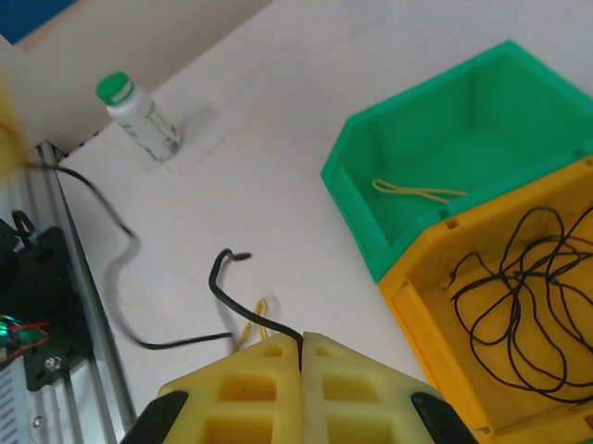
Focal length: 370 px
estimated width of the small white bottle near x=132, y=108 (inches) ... 1.9
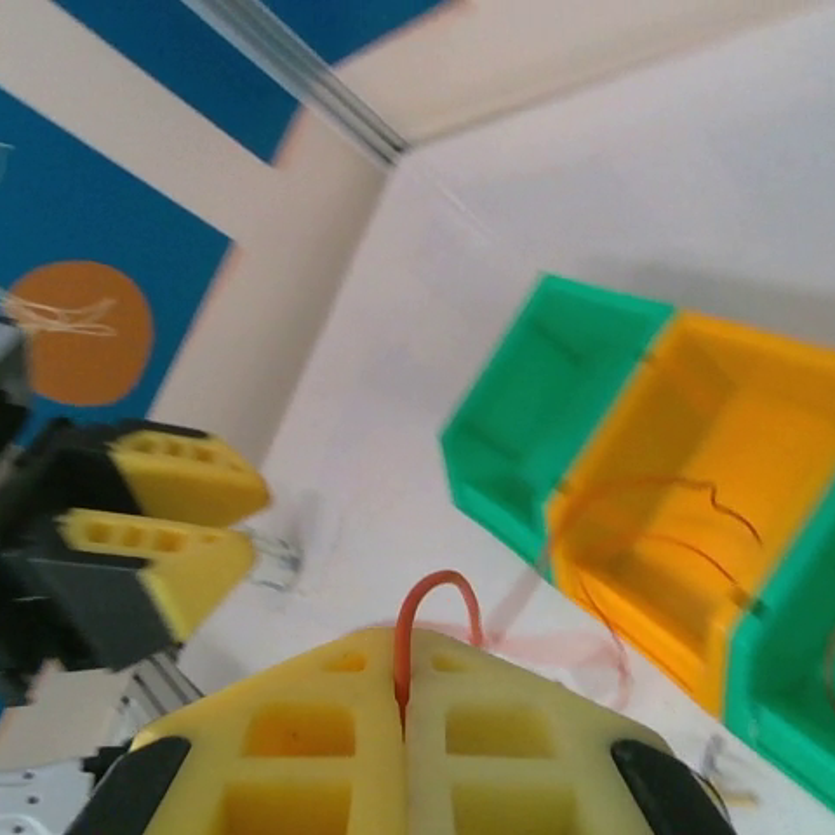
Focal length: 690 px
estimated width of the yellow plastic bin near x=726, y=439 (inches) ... 4.6
